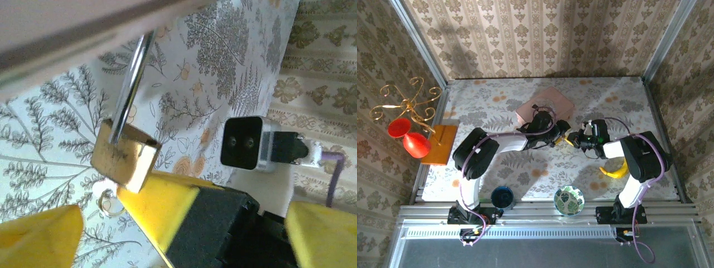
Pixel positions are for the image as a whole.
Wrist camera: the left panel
How far do you have to raise or lower the gripper, in its own frame, to point straight at the padlock located at (125, 156)?

1.7 centimetres up

Please estimate how far the padlock located at (125, 156) lies ahead of the gripper tips along its pointing axis.

2.0 centimetres

does the gripper need to shift left to line up with the padlock located at (125, 156)

yes

